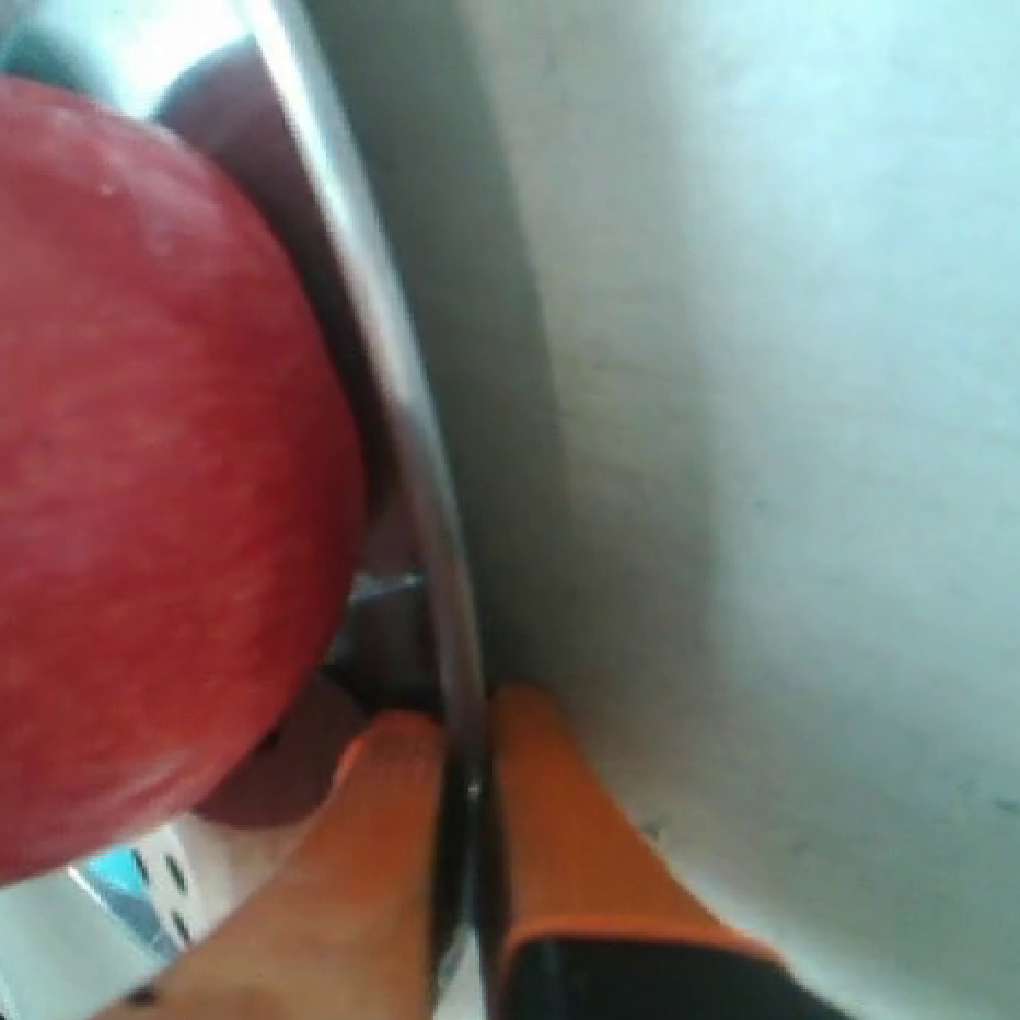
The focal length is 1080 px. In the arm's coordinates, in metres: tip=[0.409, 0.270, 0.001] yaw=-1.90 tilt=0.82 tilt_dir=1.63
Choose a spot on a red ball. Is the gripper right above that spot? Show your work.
Red ball: pixel (40, 484)
Spot straight below the gripper: (543, 704)
Error right in the picture ≈ -0.019 m
Error up in the picture ≈ 0.045 m
Picture right, in the arm's axes = (cos(yaw), sin(yaw)) = (cos(-1.90), sin(-1.90)) = (-0.323, -0.946)
Picture up, in the arm's axes = (-sin(yaw), cos(yaw)) = (0.946, -0.323)
Move = error right · picture right + error up · picture up = -0.019 · (-0.323, -0.946) + 0.045 · (0.946, -0.323) = (0.049, 0.003) m
Goal = tip + move = (0.409, 0.270) + (0.049, 0.003) = (0.458, 0.273) m
Distance to move = √(0.049² + 0.003²) = 0.049 m
Lined up (within 0.02 m)? 0.049 ≥ 0.02, so no
